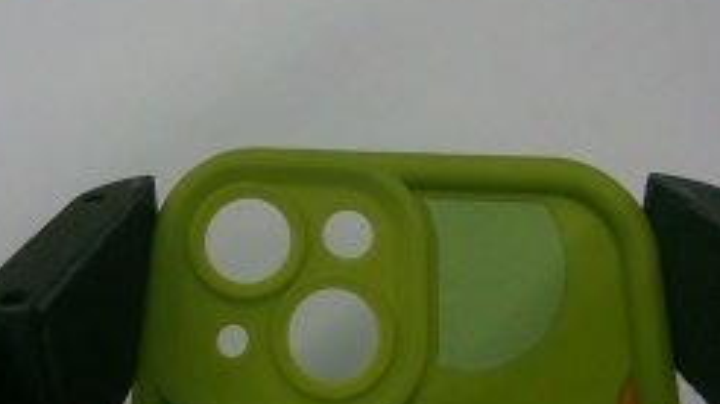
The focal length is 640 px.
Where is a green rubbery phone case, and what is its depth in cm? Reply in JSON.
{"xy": [408, 358], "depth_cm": 8.4}
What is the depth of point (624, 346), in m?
0.084
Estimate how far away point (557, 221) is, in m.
0.089
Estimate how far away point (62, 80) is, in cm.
20.8
